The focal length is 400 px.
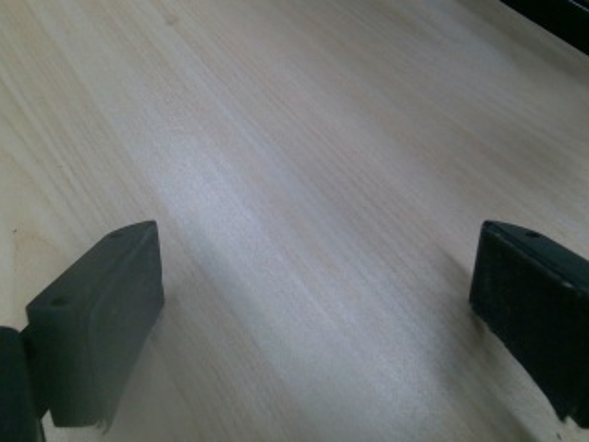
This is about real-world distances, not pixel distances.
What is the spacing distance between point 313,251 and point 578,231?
7.5cm

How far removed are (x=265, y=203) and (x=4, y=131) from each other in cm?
9.2

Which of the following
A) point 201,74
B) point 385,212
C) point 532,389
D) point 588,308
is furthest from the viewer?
point 201,74

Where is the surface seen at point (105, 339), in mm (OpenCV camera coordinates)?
(-29, 19, 61)

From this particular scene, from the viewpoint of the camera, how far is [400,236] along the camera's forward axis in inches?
4.41

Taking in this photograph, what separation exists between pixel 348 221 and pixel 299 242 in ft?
0.051

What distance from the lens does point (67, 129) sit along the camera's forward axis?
0.129 metres

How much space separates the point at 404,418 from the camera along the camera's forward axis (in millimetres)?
90

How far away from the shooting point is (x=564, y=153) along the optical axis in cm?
12.7

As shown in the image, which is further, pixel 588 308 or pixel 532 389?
pixel 532 389

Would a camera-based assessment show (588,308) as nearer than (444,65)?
Yes

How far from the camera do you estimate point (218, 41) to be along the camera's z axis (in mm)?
152

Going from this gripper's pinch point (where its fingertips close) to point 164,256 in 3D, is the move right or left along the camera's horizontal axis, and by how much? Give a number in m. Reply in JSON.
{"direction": "left", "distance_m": 0.041}

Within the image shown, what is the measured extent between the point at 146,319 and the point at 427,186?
3.38 inches

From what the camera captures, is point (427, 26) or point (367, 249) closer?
point (367, 249)

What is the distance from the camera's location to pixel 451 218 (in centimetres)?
11.5

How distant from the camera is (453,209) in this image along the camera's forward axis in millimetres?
117

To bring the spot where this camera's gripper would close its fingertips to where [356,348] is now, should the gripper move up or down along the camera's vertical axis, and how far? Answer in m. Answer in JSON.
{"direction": "down", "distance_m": 0.022}

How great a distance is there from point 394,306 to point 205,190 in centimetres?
6.3

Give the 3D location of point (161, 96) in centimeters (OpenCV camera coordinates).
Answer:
(-4.7, -4.3, 13.7)

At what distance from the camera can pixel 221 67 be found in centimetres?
14.5

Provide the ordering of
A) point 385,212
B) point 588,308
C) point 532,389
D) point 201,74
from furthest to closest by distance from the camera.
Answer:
point 201,74, point 385,212, point 532,389, point 588,308

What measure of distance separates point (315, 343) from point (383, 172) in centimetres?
5.6

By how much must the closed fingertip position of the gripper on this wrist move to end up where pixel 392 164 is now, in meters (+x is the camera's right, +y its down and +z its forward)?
(0.025, -0.026, 0.011)

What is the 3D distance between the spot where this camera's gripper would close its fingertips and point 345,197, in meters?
0.019

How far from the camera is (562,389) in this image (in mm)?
71

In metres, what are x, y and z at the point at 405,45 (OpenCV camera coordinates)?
(0.042, -0.066, 0.151)
